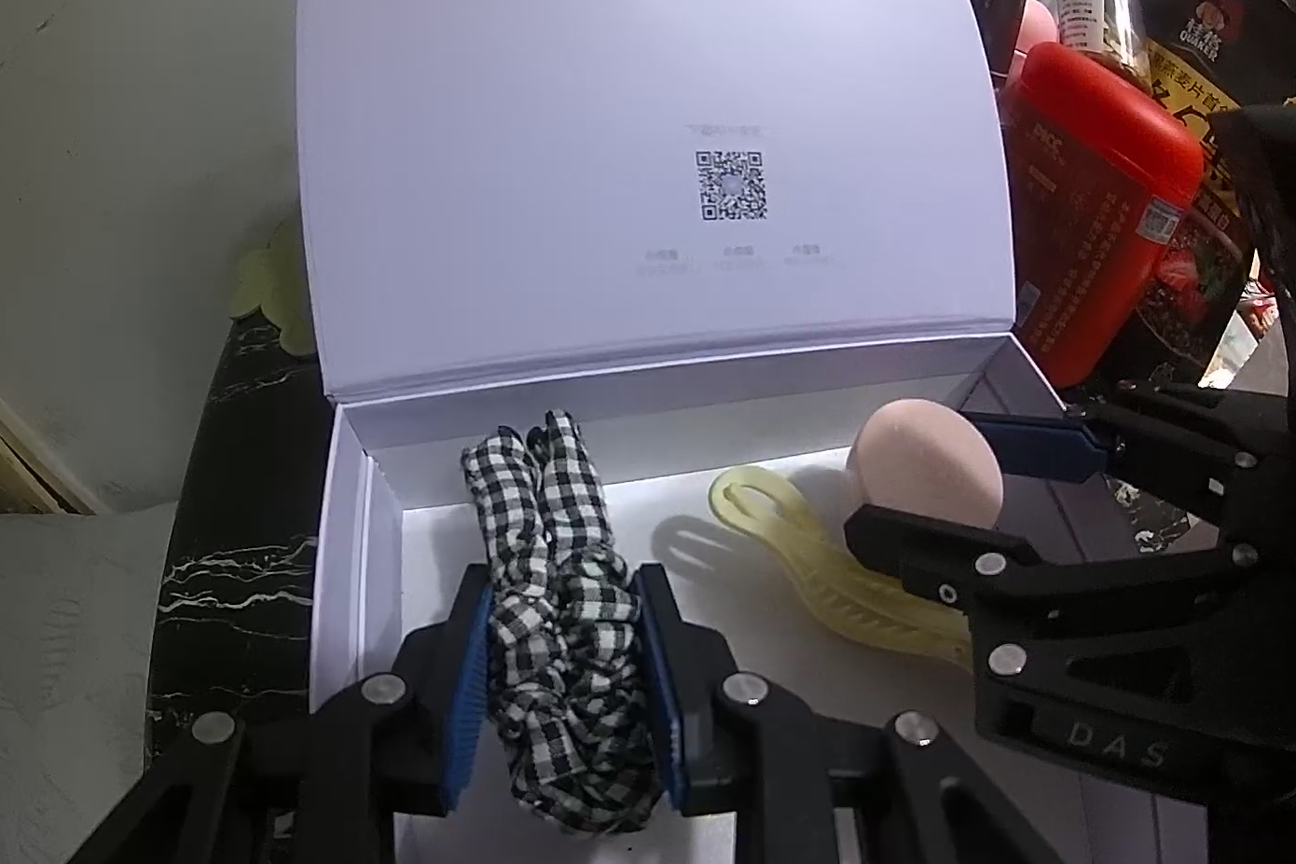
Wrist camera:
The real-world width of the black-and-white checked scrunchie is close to 2.7 centimeters.
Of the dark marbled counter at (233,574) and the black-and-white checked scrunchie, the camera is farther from the dark marbled counter.
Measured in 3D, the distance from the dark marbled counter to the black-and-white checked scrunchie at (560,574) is 13.8 centimeters.
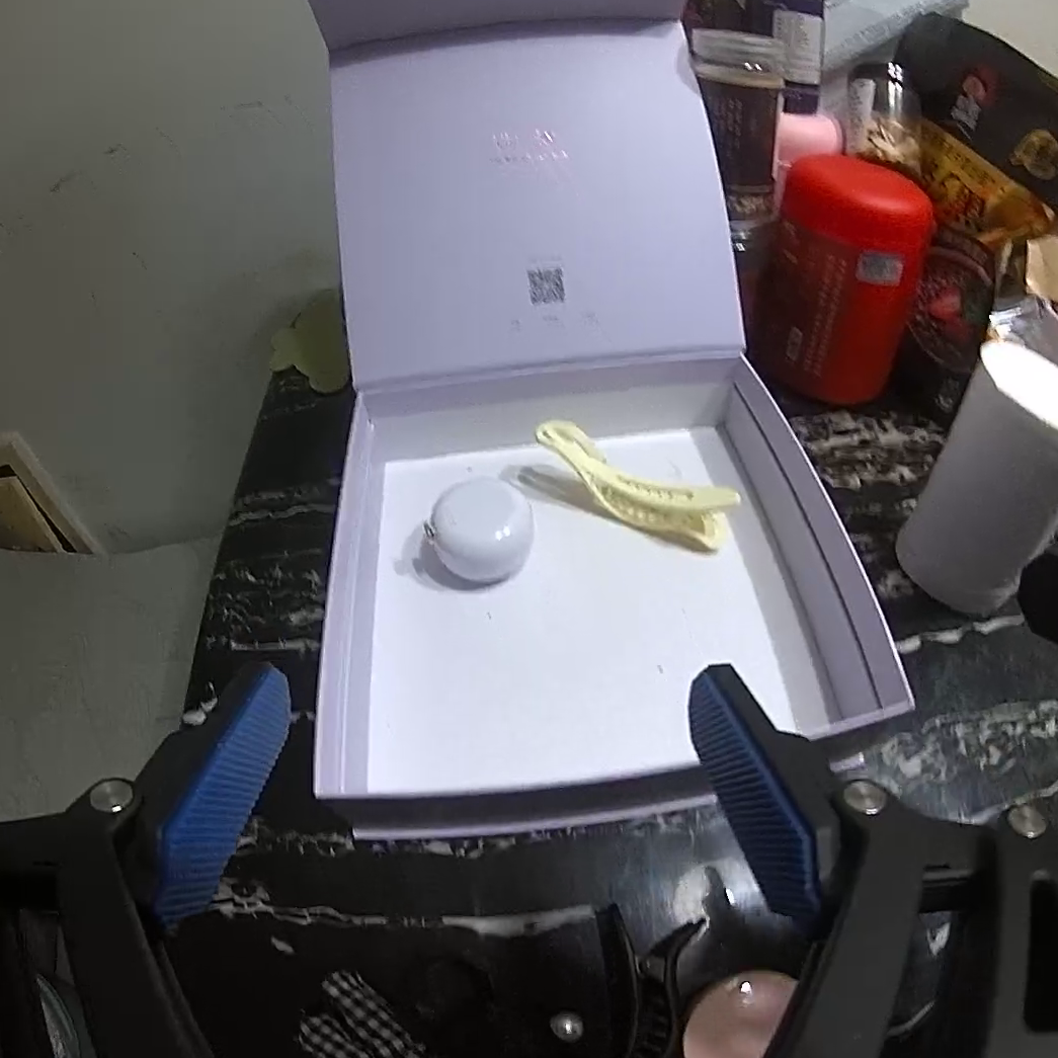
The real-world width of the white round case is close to 5.3 centimeters.
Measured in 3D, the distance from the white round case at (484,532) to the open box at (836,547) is 16.2 centimeters.
